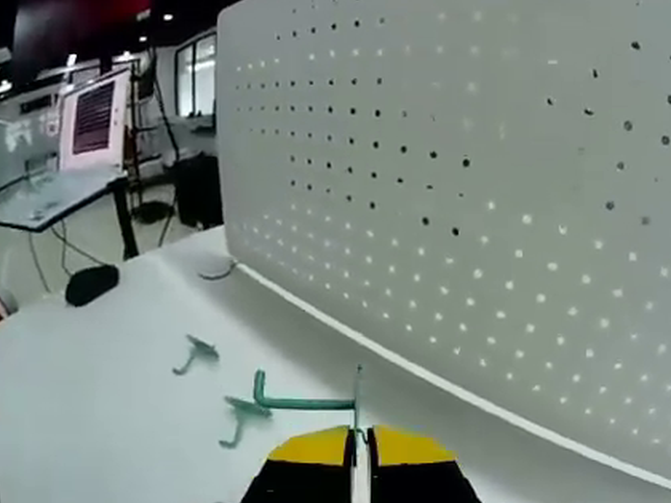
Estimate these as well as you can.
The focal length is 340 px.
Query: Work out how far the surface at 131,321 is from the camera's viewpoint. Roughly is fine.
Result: Roughly 37 cm.
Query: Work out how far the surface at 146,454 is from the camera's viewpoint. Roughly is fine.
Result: Roughly 21 cm.
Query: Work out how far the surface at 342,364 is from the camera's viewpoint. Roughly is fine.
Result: Roughly 32 cm.
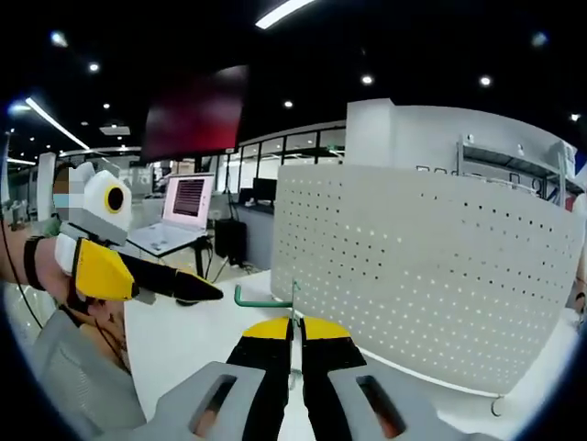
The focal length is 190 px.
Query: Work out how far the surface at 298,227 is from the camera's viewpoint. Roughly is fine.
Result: Roughly 45 cm.
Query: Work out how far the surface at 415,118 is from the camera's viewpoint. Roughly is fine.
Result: Roughly 206 cm.
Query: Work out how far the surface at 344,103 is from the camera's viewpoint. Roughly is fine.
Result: Roughly 294 cm.
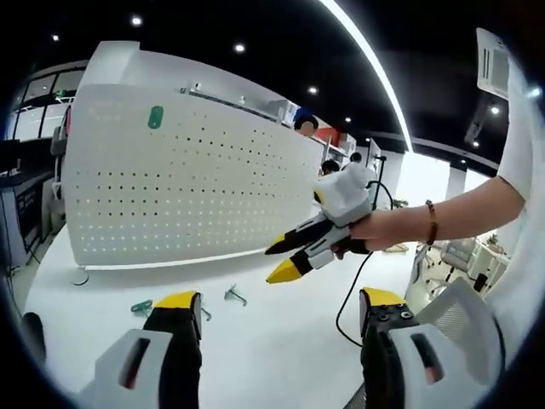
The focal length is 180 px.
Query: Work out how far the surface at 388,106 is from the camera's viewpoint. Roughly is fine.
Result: Roughly 283 cm.
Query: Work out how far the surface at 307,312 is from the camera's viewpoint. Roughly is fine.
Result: Roughly 31 cm.
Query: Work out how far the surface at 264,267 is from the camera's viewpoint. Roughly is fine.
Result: Roughly 45 cm.
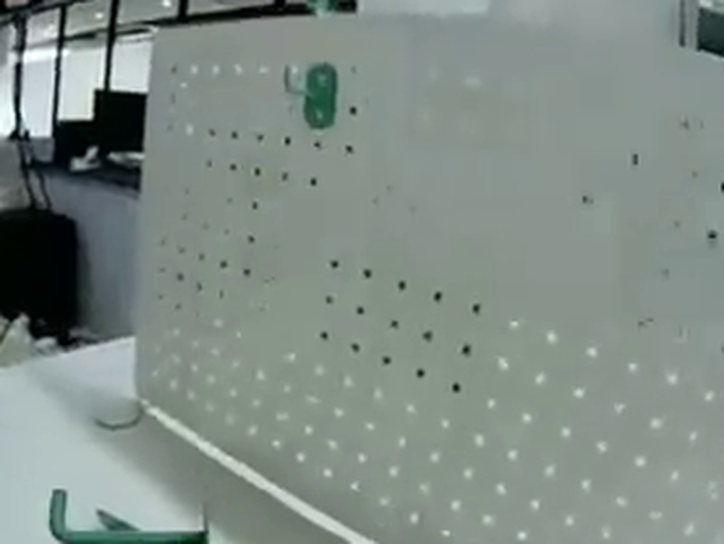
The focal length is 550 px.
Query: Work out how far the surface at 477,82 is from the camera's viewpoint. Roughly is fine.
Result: Roughly 31 cm.
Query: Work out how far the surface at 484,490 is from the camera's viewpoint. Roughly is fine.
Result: Roughly 34 cm.
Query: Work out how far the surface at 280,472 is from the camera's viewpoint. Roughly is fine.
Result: Roughly 43 cm.
